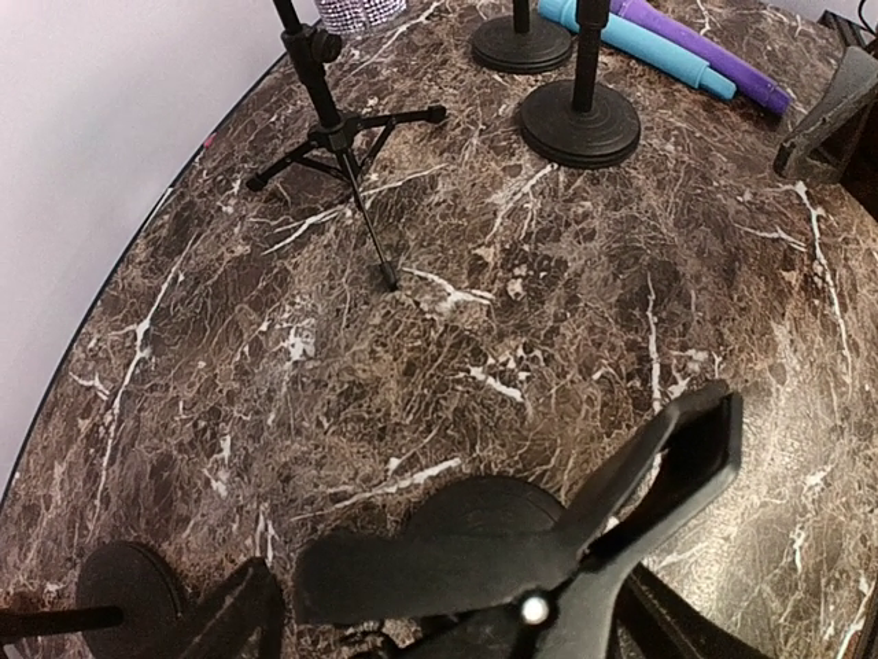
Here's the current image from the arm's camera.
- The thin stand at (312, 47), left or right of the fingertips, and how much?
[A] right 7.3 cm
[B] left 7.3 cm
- [B] left 7.3 cm
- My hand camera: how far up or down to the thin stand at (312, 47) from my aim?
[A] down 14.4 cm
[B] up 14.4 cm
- [B] up 14.4 cm
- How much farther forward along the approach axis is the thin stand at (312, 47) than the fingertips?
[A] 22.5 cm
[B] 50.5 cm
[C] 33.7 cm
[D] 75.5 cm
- [A] 22.5 cm
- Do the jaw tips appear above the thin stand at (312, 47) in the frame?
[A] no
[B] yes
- [A] no
